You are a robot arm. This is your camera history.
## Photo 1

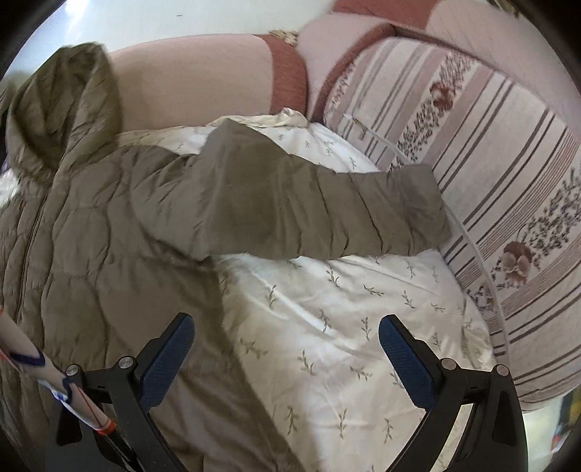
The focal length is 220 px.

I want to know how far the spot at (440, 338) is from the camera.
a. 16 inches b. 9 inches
b. 9 inches
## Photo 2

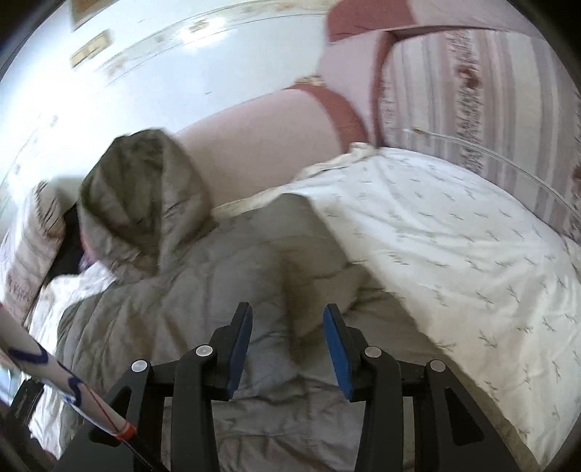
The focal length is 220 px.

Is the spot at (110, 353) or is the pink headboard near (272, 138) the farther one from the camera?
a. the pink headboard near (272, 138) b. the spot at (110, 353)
a. the pink headboard near (272, 138)
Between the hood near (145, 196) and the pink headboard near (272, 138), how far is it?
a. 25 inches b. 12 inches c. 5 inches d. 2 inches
b. 12 inches
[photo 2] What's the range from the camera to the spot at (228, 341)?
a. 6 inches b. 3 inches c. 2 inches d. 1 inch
b. 3 inches
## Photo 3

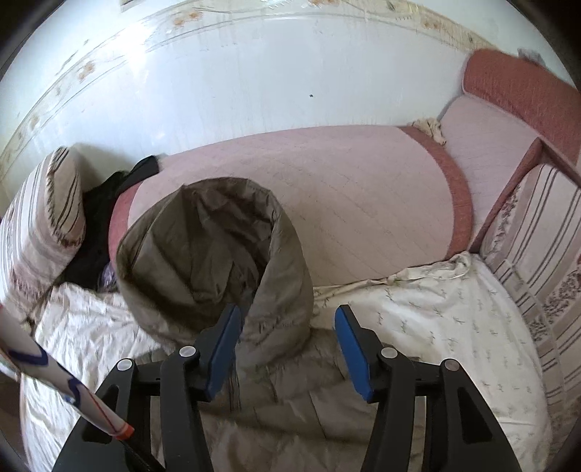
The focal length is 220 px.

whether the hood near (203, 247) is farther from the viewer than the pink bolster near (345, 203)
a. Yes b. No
b. No
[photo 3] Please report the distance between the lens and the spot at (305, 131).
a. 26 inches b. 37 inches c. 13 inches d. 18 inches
d. 18 inches
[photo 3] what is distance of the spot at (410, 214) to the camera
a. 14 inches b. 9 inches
a. 14 inches
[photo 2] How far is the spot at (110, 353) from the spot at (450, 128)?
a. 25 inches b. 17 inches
a. 25 inches
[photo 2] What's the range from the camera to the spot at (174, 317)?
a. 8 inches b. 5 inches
a. 8 inches
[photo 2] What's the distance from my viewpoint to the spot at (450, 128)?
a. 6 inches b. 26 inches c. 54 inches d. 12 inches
d. 12 inches
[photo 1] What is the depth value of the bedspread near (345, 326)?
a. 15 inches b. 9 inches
b. 9 inches
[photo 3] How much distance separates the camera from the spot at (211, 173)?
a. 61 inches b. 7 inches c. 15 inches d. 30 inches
c. 15 inches
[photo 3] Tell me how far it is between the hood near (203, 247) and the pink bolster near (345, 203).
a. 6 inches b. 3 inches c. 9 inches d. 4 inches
c. 9 inches
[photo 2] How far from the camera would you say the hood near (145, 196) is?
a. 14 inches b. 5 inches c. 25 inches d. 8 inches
a. 14 inches
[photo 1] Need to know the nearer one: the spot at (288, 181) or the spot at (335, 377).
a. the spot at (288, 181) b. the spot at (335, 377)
b. the spot at (335, 377)
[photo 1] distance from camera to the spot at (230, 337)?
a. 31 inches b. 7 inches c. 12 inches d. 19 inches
b. 7 inches
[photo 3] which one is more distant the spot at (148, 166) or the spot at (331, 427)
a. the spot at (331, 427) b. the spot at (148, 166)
b. the spot at (148, 166)
